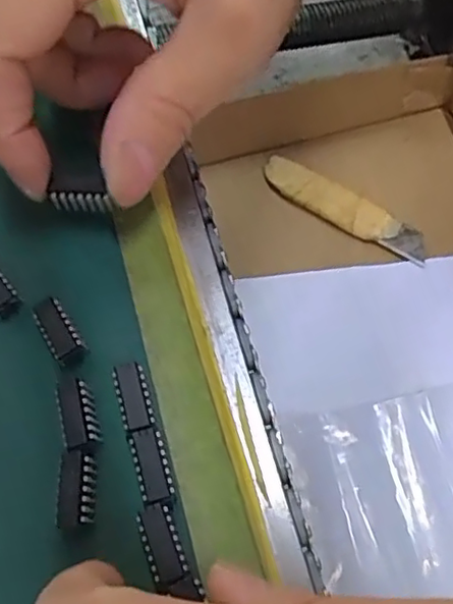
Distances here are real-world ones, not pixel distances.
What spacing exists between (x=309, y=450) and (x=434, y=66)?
0.224 meters

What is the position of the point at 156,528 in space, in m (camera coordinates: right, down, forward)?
(-0.017, 0.055, 0.148)

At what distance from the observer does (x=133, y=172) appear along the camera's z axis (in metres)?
0.186

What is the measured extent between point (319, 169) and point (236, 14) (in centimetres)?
19.1

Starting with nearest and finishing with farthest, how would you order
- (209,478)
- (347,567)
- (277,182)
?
(209,478), (347,567), (277,182)

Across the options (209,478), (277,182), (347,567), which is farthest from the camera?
(277,182)

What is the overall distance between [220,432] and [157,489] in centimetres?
2.3

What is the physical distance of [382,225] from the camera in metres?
0.336

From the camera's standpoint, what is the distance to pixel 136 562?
147mm

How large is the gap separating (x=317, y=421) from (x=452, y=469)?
69mm

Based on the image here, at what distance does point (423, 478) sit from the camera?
28.1cm

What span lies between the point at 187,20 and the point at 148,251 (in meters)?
0.060

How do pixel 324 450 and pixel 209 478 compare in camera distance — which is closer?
pixel 209 478

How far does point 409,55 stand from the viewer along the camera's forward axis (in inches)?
16.59

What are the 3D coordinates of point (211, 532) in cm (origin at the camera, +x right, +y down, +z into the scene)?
(-0.4, 5.8, 15.1)

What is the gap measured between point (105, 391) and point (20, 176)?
62mm

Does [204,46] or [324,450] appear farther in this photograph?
[324,450]

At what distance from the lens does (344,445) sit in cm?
28.3

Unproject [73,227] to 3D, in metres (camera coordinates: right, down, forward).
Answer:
(-0.044, -0.020, 0.201)

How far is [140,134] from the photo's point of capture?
0.182 meters

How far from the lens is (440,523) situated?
27.3cm

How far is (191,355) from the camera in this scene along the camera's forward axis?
0.573 ft

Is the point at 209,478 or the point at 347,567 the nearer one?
the point at 209,478
